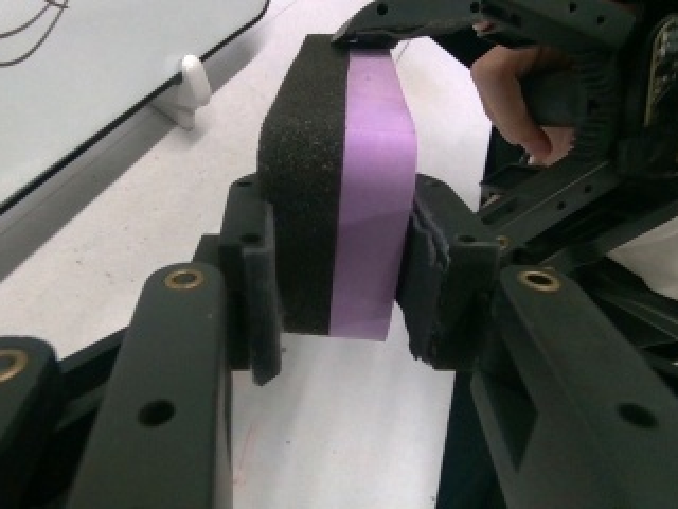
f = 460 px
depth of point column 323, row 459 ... 7.1 inches
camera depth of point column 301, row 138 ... 3.5 inches
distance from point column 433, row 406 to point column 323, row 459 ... 2.7 inches
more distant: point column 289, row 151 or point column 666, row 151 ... Point column 666, row 151
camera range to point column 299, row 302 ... 4.0 inches
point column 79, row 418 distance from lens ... 2.3 inches
